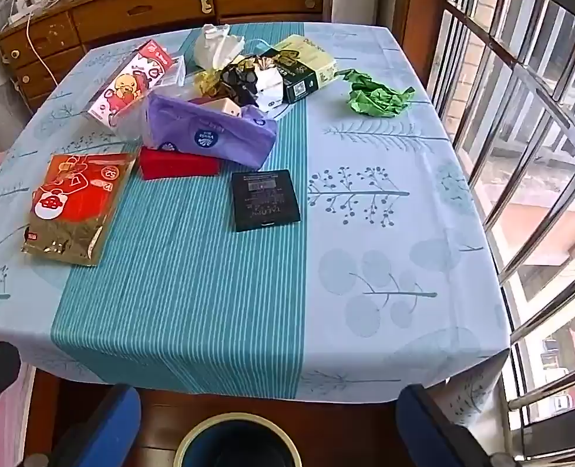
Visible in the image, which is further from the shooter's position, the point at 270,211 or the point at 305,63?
the point at 305,63

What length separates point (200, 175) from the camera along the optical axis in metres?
0.336

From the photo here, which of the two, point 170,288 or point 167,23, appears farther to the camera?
point 167,23

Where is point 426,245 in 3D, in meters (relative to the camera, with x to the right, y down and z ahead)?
(0.117, 0.008, 0.288)

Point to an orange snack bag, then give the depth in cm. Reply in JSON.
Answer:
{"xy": [77, 204], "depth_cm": 29.5}

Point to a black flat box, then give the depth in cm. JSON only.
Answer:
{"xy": [266, 200], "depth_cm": 30.9}

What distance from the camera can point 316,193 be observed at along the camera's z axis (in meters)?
0.322

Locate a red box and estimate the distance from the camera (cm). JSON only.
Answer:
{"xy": [180, 161], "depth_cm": 32.8}

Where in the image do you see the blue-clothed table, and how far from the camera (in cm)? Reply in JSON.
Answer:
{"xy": [385, 295], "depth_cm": 26.1}

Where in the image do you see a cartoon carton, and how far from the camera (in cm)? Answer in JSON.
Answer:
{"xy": [130, 84], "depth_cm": 36.8}

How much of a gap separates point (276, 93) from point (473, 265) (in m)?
0.269

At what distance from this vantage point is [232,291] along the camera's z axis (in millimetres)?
264

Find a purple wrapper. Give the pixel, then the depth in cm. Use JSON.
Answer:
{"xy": [209, 128], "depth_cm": 30.8}

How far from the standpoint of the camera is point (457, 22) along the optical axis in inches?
25.09

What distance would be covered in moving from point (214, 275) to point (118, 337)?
0.088 metres

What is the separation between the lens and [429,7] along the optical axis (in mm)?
652

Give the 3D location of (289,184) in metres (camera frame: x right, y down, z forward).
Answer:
(0.002, -0.044, 0.321)

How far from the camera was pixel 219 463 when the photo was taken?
69.6 cm

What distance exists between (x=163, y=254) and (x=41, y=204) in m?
0.138

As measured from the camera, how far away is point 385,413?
792mm

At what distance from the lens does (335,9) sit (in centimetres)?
79.0

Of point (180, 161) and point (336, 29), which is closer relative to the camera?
point (180, 161)

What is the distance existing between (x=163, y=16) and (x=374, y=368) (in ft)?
3.472
